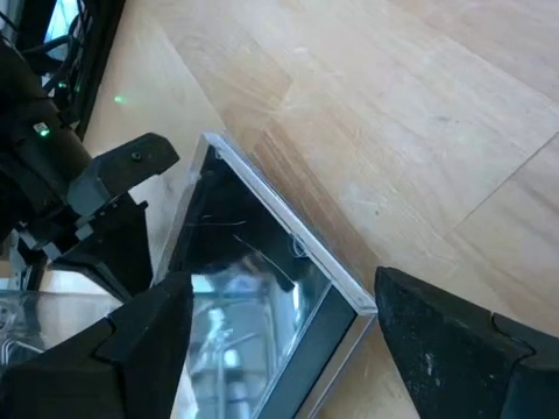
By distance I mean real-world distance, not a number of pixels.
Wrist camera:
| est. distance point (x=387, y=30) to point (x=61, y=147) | 18.0 cm. |
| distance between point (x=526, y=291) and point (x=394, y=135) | 6.2 cm. |
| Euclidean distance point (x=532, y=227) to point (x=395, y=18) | 8.4 cm. |
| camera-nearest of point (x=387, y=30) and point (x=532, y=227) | Point (x=532, y=227). |
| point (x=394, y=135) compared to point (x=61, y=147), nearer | Point (x=394, y=135). |
